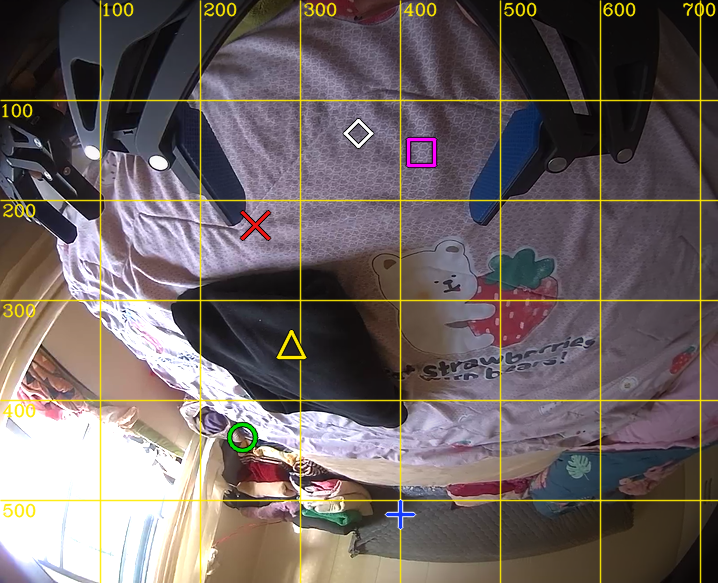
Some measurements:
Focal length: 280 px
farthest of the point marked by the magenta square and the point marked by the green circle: the point marked by the green circle
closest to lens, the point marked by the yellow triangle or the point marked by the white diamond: the point marked by the white diamond
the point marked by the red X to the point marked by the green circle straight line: 1821mm
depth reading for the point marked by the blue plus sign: 1503mm
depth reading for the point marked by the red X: 192mm
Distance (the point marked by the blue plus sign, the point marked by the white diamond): 2152mm
